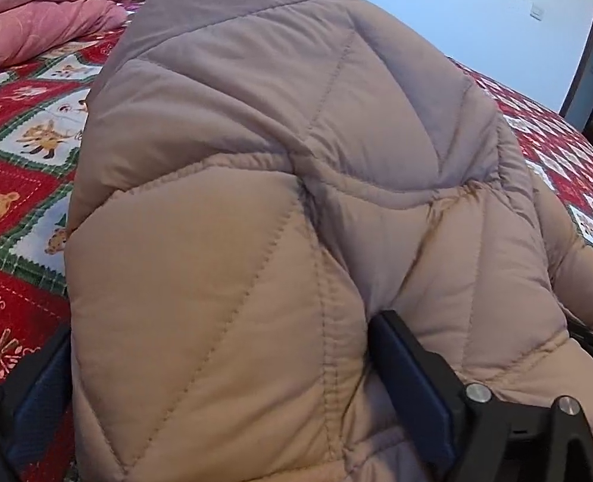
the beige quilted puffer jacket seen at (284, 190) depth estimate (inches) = 3.7
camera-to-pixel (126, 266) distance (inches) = 3.1
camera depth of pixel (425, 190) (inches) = 4.7
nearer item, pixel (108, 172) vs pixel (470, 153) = pixel (108, 172)
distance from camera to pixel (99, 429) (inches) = 2.7
